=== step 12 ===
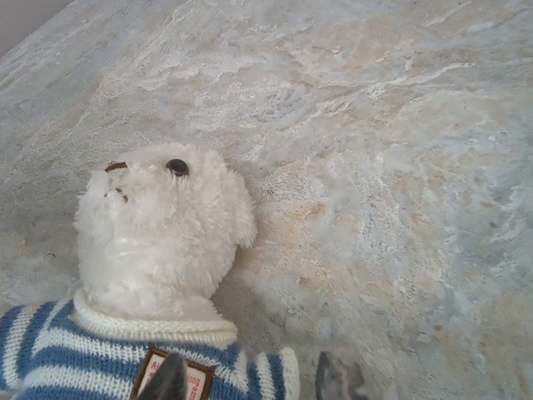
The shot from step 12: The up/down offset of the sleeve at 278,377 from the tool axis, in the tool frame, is 6.0 cm down.
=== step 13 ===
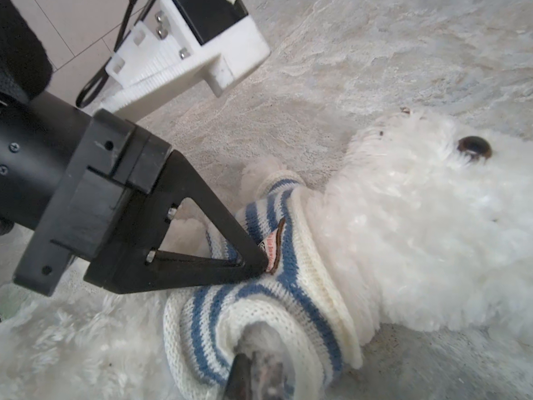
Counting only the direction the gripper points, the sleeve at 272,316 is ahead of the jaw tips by 3.1 cm.
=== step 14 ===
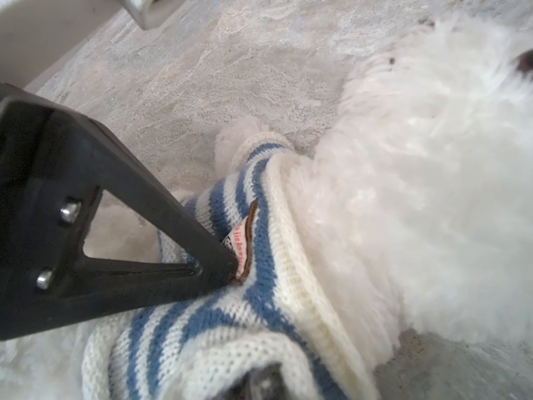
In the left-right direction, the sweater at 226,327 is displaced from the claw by 0.5 cm left.
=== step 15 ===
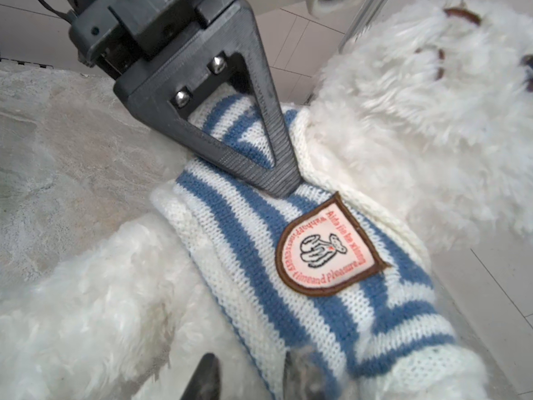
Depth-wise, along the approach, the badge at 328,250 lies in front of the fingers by 3.6 cm.
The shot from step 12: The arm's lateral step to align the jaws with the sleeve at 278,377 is 1.9 cm right.
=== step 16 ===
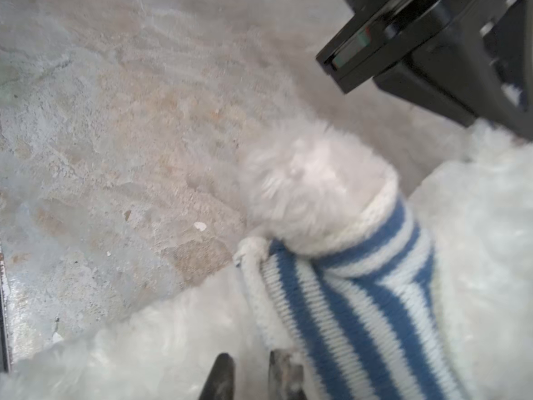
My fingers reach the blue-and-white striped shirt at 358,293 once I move 3.9 cm right, 1.3 cm up and 1.6 cm forward.
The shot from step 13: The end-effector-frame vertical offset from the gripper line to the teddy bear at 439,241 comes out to 0.4 cm up.
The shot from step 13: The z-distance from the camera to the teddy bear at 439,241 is 14.4 cm.
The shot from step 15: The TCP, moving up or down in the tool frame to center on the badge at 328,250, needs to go 1.5 cm up.
